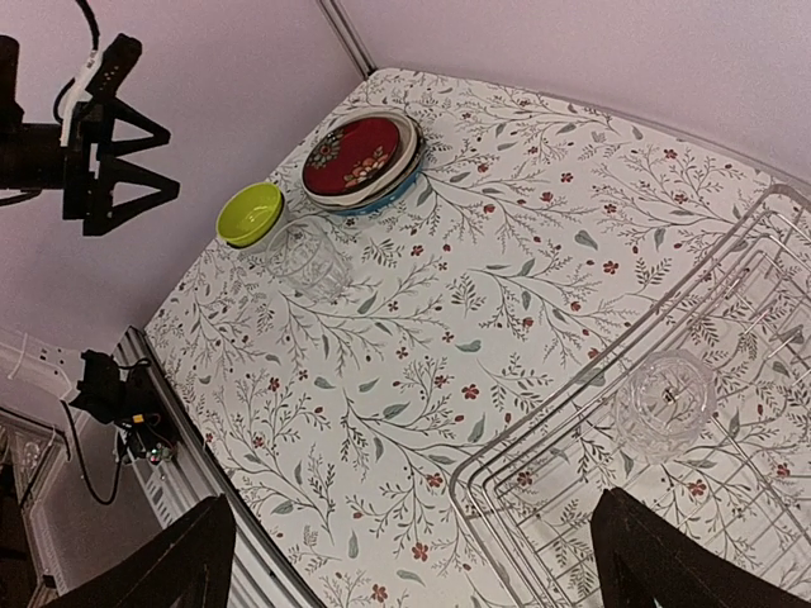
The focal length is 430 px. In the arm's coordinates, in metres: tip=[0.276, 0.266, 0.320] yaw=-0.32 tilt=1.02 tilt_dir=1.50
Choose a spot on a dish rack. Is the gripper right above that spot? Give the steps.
Dish rack: pixel (525, 494)
Spot straight below the gripper: (542, 521)
Offset right in the image ≈ -0.014 m
Offset up in the image ≈ 0.028 m
Image right, in the arm's axes = (cos(yaw), sin(yaw)) = (cos(-0.32), sin(-0.32)) = (0.949, -0.315)
Image up, in the arm's axes = (-sin(yaw), cos(yaw)) = (0.315, 0.949)
Move = offset right × image right + offset up × image up = -0.014 × (0.949, -0.315) + 0.028 × (0.315, 0.949) = (-0.004, 0.031) m
Goal = tip + move = (0.276, 0.266) + (-0.004, 0.031) = (0.272, 0.297) m
Length of the move = √((-0.004)² + 0.031²) = 0.031 m
Lined up (within 0.02 m)? 0.031 ≥ 0.02, so no
